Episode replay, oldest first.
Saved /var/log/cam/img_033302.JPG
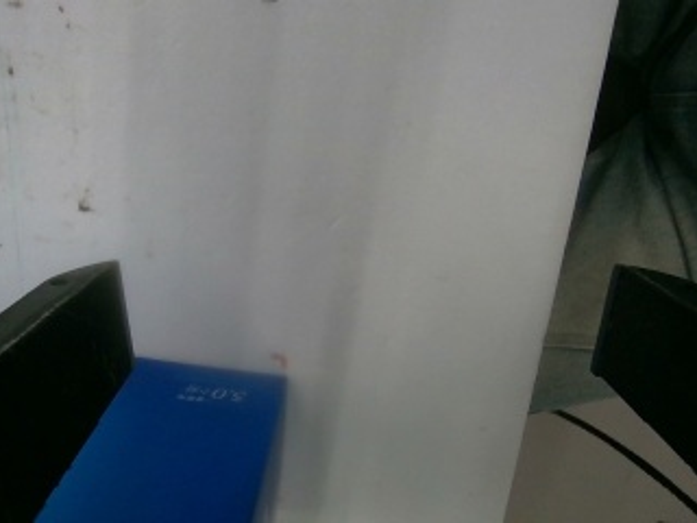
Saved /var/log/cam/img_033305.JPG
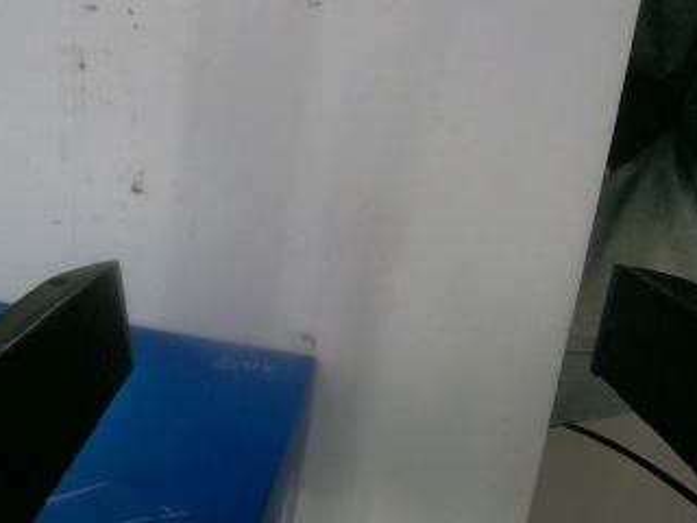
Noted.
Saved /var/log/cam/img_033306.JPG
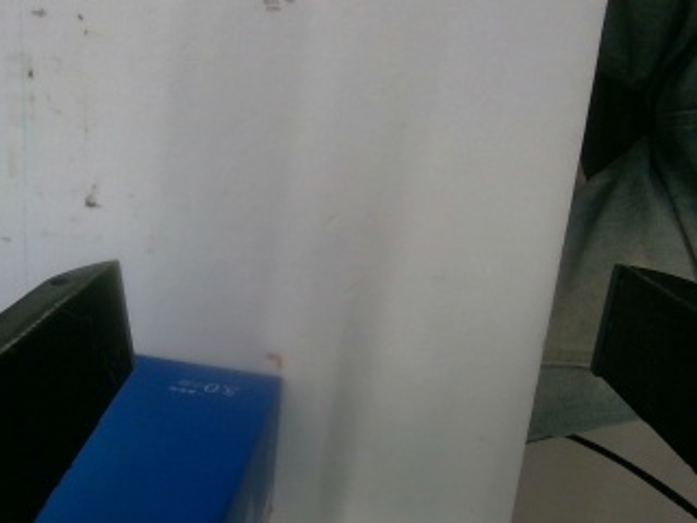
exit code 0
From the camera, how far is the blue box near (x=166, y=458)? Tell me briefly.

Approximately 18.1 centimetres.

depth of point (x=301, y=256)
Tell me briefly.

25.7 centimetres, roughly.

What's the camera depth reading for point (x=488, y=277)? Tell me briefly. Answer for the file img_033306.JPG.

Close to 25.7 centimetres.

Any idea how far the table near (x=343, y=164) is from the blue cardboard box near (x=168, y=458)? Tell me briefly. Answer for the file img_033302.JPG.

Around 15.9 centimetres, point to point.

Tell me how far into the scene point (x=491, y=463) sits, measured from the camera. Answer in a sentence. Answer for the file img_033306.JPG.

I'd say 27.3 centimetres.

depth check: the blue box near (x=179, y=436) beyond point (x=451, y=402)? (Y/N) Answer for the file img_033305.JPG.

N

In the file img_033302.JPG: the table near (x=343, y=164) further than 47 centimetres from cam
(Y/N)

N

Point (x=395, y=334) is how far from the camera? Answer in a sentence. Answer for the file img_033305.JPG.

It's 27.9 centimetres away.

